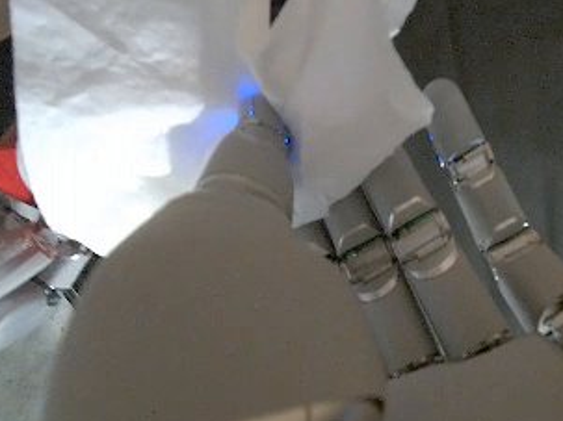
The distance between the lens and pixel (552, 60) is 43.8 centimetres.
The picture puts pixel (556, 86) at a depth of 44.3 centimetres.
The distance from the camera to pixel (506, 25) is 44.9 centimetres.
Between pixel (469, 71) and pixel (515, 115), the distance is 7.5 centimetres.
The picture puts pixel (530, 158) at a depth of 47.9 centimetres.
